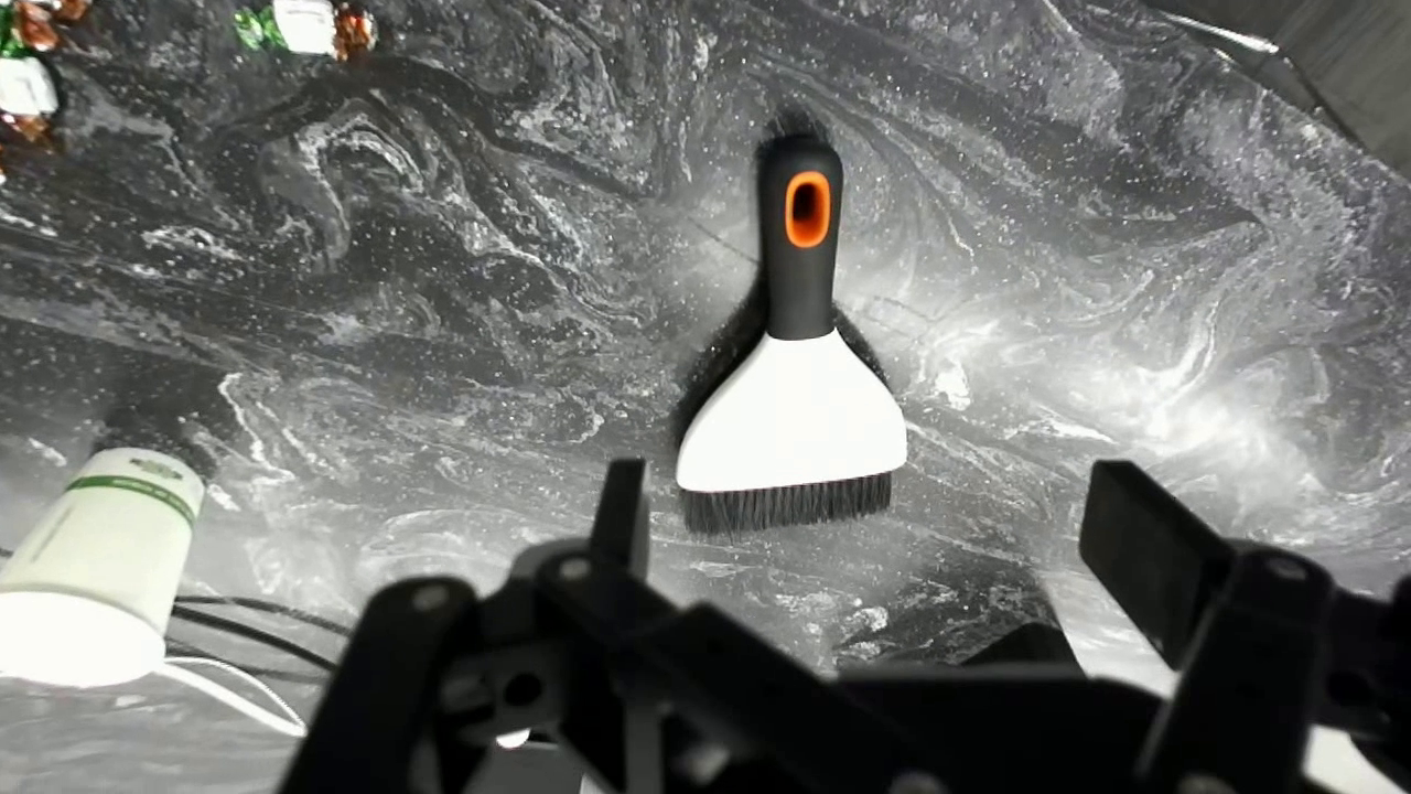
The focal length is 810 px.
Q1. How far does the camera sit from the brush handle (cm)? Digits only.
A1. 37.3

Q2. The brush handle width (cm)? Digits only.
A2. 3.6

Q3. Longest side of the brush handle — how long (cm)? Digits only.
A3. 10.5

